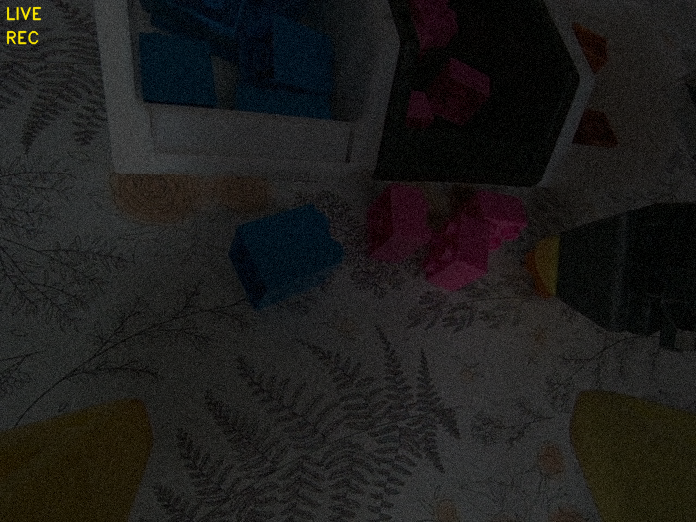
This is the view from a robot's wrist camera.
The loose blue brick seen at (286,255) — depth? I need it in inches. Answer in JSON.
{"value_in": 7}
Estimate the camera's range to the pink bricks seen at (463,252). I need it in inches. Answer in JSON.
{"value_in": 9}
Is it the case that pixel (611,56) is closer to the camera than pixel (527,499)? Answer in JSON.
{"value": false}
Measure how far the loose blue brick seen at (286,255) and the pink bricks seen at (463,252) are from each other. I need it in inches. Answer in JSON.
{"value_in": 4}
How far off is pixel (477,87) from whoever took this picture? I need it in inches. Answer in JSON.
{"value_in": 11}
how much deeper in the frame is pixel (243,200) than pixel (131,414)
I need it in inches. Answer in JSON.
{"value_in": 5}
